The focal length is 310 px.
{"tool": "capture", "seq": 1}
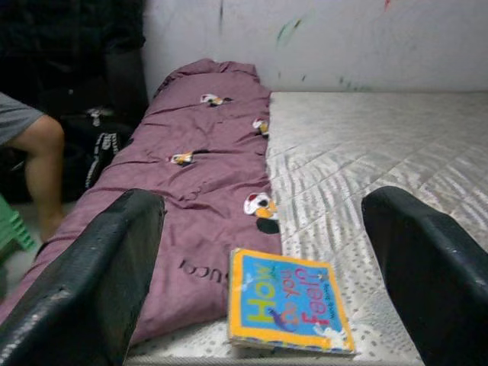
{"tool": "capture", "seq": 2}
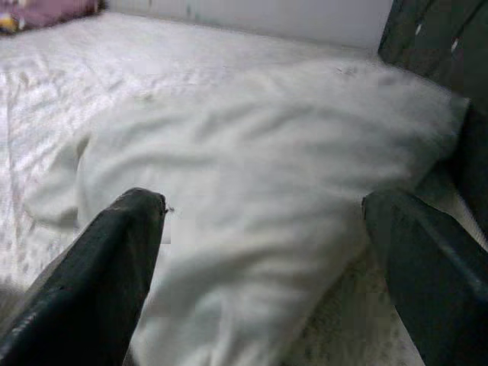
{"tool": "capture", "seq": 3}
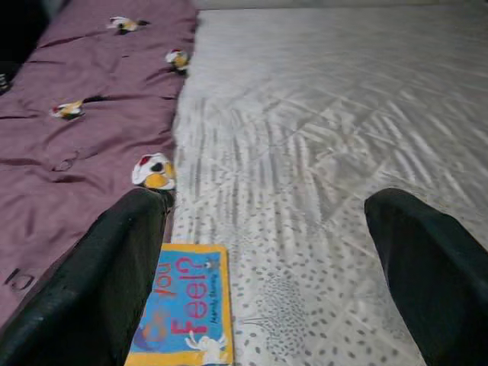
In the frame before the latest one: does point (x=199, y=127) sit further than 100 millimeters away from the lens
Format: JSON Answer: {"result": true}
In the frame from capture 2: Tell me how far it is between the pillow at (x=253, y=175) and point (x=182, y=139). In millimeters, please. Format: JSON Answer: {"result_mm": 79}
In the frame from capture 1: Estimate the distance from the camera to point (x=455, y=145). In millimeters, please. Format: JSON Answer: {"result_mm": 969}
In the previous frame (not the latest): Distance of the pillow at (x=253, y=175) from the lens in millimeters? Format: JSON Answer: {"result_mm": 243}
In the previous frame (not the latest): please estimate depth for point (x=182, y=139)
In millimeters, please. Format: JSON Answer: {"result_mm": 280}
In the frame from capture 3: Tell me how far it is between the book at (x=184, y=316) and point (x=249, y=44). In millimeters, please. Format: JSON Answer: {"result_mm": 842}
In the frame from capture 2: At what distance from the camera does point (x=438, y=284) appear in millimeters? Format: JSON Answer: {"result_mm": 67}
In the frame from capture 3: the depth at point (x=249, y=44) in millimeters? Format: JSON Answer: {"result_mm": 971}
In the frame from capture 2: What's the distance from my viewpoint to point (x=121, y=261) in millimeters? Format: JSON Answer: {"result_mm": 69}
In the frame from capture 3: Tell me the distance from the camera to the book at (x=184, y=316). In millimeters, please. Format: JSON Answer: {"result_mm": 373}
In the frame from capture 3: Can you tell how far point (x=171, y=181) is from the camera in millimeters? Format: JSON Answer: {"result_mm": 541}
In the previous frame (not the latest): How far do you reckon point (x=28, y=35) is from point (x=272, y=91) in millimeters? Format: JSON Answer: {"result_mm": 1012}
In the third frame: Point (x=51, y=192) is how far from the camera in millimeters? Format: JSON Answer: {"result_mm": 508}
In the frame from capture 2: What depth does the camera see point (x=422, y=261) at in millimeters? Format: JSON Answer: {"result_mm": 72}
